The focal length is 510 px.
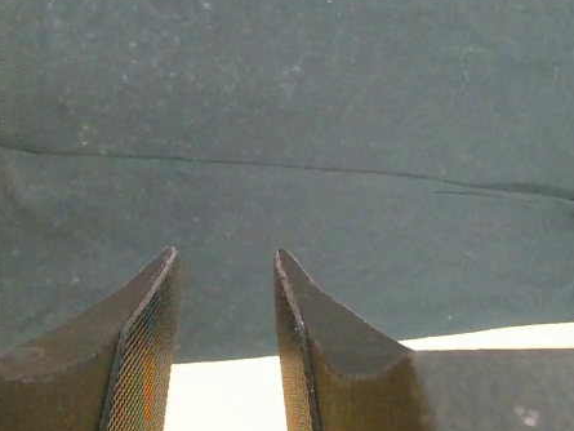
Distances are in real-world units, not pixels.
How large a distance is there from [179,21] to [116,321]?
0.626ft

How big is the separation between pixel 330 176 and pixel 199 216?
0.263 feet

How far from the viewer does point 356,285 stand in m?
0.31

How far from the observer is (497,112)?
34.0cm

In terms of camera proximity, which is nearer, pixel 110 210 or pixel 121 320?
pixel 121 320

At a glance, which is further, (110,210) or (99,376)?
(110,210)

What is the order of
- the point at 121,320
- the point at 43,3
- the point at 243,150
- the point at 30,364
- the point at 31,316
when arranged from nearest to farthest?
the point at 30,364
the point at 121,320
the point at 43,3
the point at 31,316
the point at 243,150

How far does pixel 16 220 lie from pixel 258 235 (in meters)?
0.12

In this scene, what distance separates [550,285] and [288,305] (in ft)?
1.15

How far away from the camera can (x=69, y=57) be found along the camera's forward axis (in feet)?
0.73

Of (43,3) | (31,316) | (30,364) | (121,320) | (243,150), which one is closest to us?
(30,364)

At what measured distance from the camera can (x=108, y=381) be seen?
7.1 cm

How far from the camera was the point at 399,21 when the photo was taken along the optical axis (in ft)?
0.97

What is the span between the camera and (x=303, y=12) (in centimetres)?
26.7

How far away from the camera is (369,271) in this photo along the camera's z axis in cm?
31.7

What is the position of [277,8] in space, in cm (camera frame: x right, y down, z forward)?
(-0.5, -10.9, 26.1)

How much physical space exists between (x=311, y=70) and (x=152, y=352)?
0.21 meters

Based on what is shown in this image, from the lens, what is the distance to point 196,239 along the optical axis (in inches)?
10.40

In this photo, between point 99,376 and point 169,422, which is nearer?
point 99,376

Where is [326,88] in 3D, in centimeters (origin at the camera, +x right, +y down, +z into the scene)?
(2.2, -7.1, 28.2)

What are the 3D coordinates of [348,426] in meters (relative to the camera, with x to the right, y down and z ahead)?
(0.006, 0.022, 0.053)

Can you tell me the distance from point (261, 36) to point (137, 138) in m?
0.08

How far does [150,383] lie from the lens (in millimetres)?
99
